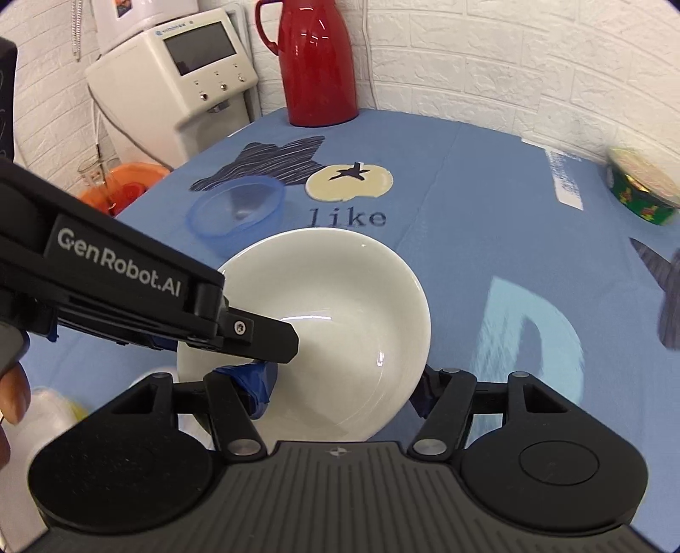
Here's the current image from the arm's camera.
The estimated depth of the spot at pixel [461, 240] from the camera is 11.5 inches.
The estimated depth of the spot at pixel [372, 65] from the camera is 20.2 inches.
The estimated depth of the spot at pixel [435, 177] from the camera is 14.8 inches.
The estimated depth of the spot at pixel [367, 202] from the camera is 13.6 inches.
The estimated depth of the spot at pixel [119, 349] from the camera is 9.5 inches.
The estimated depth of the spot at pixel [520, 82] from the camera is 15.8 inches.
The image puts the spot at pixel [419, 163] at a depth of 15.9 inches.
